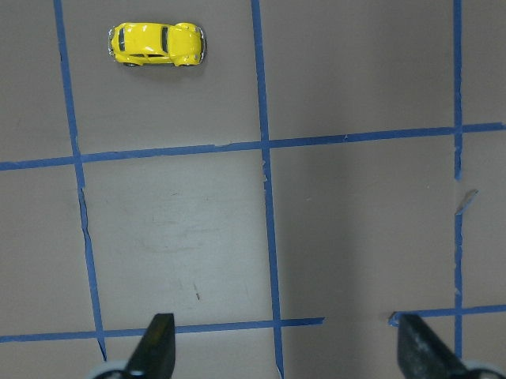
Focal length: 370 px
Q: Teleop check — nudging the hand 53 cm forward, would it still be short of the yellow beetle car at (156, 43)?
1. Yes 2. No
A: 2
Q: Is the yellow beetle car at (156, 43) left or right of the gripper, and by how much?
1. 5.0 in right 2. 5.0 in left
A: 2
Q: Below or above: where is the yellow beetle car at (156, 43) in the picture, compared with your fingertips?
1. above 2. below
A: 1
